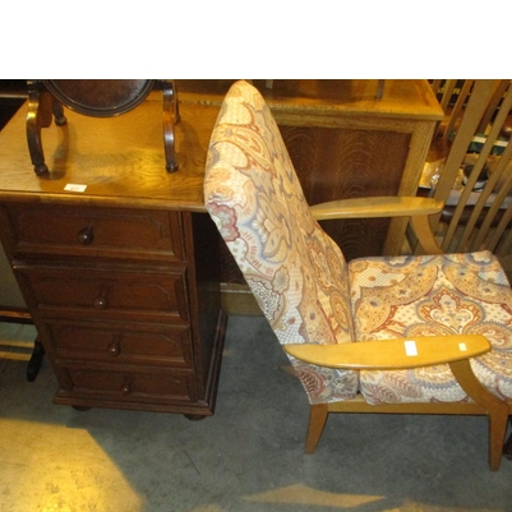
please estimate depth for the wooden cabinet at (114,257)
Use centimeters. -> ~124.6 cm
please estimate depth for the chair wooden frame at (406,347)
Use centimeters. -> ~121.8 cm
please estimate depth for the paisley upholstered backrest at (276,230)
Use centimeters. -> ~112.6 cm
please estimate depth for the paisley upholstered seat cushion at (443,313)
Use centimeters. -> ~144.6 cm
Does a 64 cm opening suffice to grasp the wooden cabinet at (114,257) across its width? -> Yes
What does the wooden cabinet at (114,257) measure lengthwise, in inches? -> ~25.5 in
